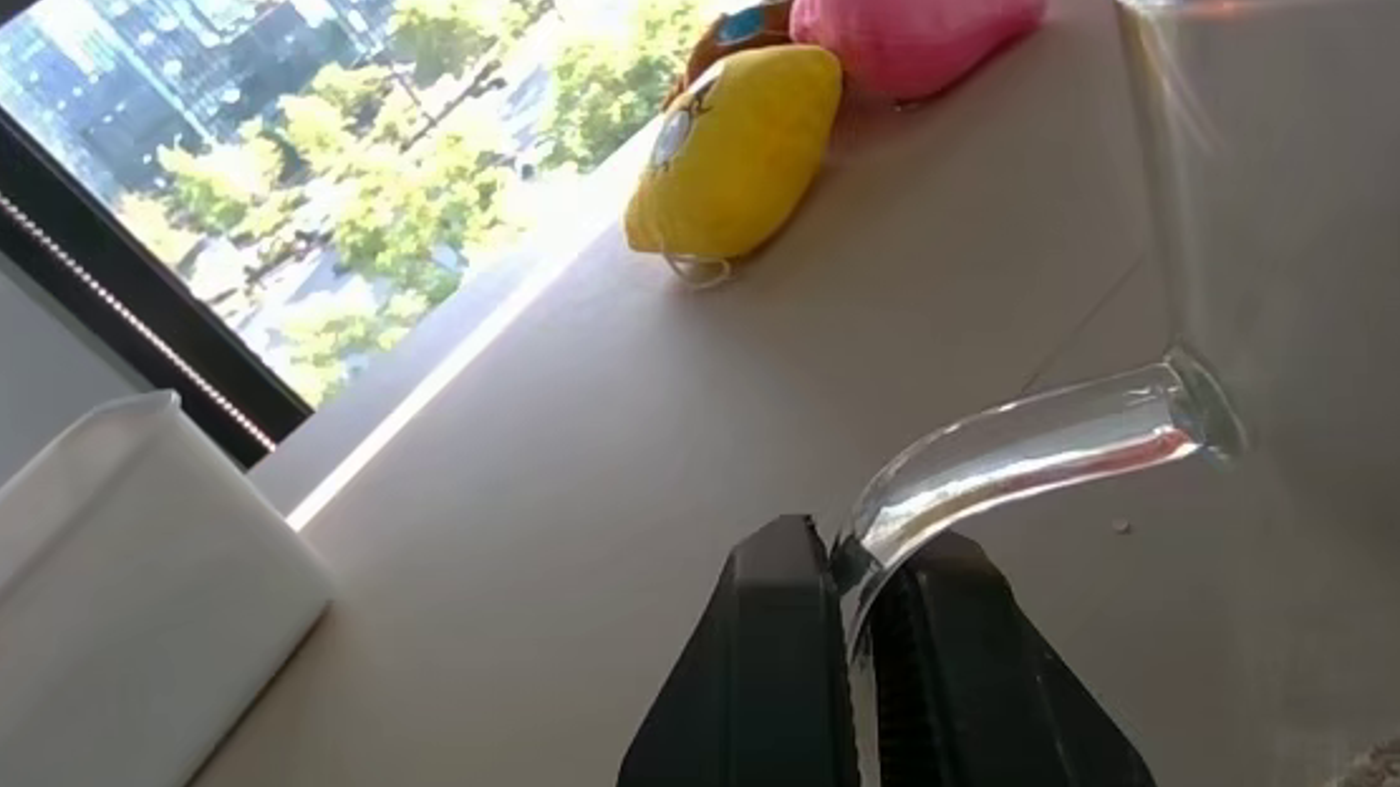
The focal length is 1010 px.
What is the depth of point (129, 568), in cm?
30.7
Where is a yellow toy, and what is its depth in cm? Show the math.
Location: (742, 145)
Endpoints: (663, 124), (806, 185)
Span in pixels = sqrt((806 - 663)^2 + (185 - 124)^2) = 155 px
Physical span: about 5.9 cm
Depth = focal length * physical span / span in pixels = 1010 * 5.9 / 155 = 38.4 cm
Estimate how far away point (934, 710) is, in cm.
6.8
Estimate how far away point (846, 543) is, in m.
0.092
